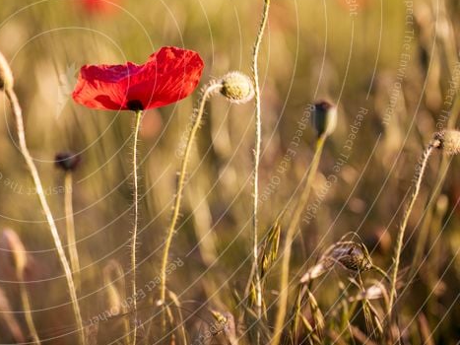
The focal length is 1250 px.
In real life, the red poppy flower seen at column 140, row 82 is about 5.5 centimeters long.
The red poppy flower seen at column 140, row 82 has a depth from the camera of 51.9 centimeters.
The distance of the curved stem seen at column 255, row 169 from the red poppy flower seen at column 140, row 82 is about 6.7 centimeters.
